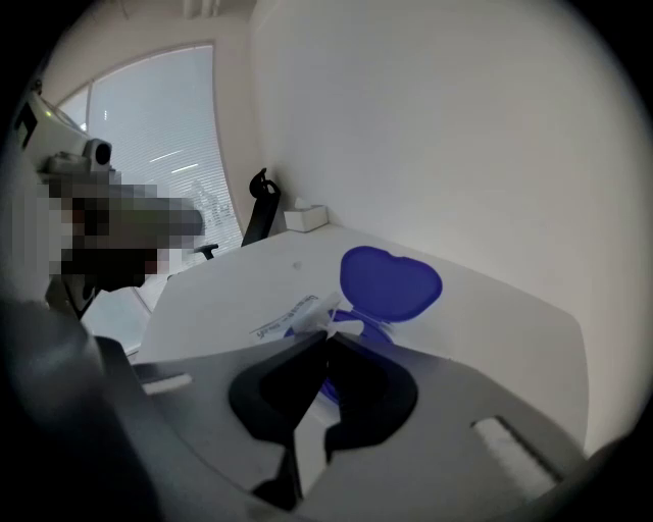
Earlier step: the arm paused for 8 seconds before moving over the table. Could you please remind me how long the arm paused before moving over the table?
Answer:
8 seconds
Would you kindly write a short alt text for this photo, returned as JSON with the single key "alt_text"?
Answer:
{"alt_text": "Wide-angle view past black gripper fingers towards a blue case with its lid raised on a white table, with a window in the background."}
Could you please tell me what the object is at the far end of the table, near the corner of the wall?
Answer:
It is a small white box that looks like a tissue box.
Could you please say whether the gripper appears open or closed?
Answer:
Nearly closed
which is nearer, the spot at column 353, row 154 or the lid located at column 390, row 283
Answer:
The lid located at column 390, row 283
